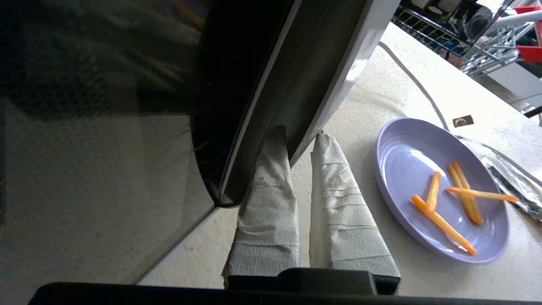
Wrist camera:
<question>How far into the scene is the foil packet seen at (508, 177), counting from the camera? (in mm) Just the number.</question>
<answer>433</answer>
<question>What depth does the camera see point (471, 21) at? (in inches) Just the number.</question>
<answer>33.2</answer>
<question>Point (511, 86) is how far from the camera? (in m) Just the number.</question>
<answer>2.034</answer>
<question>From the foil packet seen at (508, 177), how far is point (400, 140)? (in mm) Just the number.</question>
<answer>208</answer>
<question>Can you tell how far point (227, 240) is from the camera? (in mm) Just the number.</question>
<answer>256</answer>
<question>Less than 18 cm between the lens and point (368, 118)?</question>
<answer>No.</answer>
